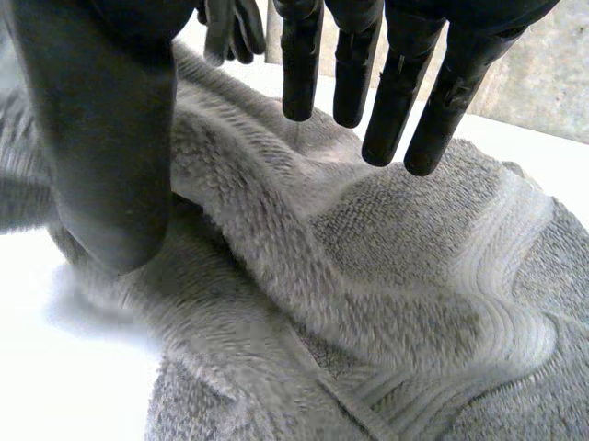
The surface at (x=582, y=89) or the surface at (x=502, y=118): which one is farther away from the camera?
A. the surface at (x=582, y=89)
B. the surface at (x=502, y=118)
B
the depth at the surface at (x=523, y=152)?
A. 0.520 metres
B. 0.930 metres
A
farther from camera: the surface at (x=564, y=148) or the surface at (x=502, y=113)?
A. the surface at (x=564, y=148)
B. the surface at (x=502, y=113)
B
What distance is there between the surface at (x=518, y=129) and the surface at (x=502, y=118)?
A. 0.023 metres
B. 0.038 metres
B
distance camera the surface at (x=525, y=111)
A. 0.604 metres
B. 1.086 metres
A
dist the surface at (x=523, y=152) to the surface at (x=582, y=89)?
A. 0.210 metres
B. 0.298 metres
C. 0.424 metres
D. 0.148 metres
D
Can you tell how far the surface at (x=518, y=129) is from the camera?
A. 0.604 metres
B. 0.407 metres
A
